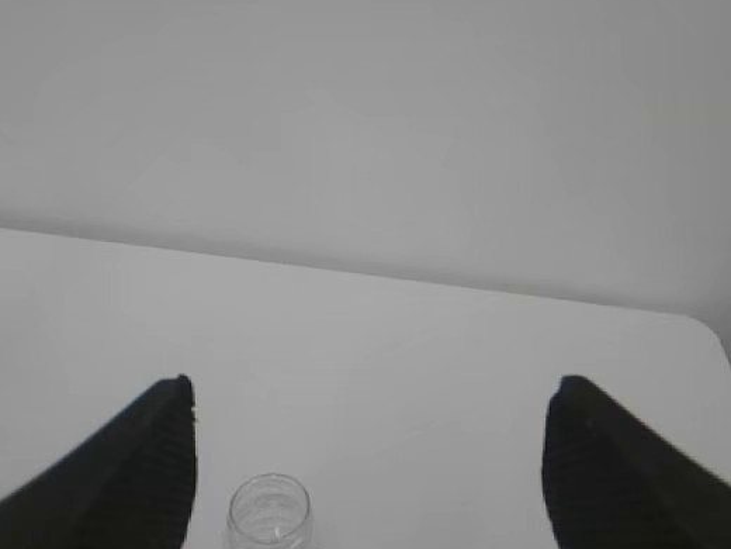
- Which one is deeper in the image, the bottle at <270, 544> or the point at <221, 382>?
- the point at <221, 382>
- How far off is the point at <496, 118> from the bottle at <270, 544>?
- 374 mm
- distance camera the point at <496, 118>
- 519 mm
